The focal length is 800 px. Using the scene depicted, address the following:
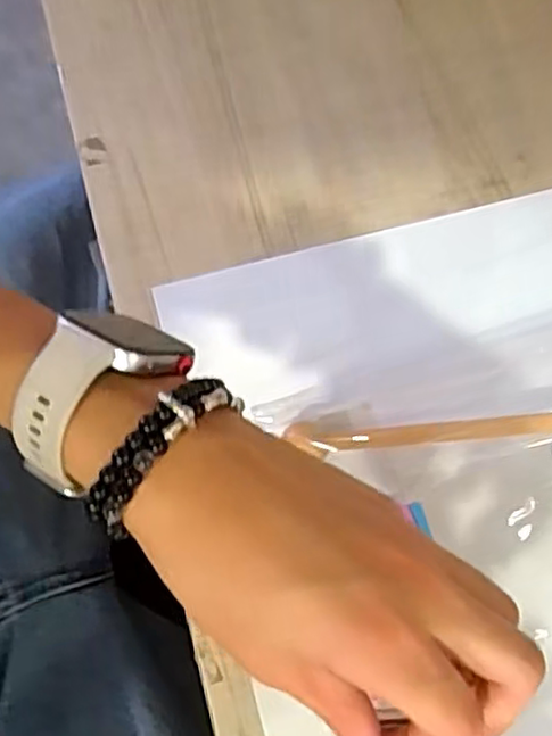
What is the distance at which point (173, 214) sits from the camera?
458mm

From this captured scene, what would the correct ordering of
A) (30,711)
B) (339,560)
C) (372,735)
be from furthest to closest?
(30,711) → (372,735) → (339,560)

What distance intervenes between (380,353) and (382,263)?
0.170 ft

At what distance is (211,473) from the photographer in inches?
9.61

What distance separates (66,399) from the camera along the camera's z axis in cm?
24.7

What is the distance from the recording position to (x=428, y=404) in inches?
16.34

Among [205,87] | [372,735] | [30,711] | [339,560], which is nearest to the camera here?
[339,560]

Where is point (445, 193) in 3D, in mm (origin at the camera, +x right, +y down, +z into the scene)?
(96, -97, 457)

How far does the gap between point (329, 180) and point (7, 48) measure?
1108 millimetres

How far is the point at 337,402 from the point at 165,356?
0.540ft

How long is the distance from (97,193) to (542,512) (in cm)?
29.7

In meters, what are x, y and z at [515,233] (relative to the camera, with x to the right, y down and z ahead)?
(0.133, -0.073, 0.446)

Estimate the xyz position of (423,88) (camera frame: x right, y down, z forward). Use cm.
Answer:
(8.7, -16.1, 48.1)

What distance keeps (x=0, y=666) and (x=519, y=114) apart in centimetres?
42.5

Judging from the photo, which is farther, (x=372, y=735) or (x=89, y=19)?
(x=89, y=19)

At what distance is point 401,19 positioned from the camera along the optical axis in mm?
494

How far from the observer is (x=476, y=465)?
0.396 m

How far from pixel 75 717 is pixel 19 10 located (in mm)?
1252

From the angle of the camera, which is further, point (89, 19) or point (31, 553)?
point (89, 19)

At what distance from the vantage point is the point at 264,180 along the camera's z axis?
46.1cm

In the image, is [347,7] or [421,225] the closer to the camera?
[421,225]

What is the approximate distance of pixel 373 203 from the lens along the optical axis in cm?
45.7

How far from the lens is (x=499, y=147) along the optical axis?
0.466 m
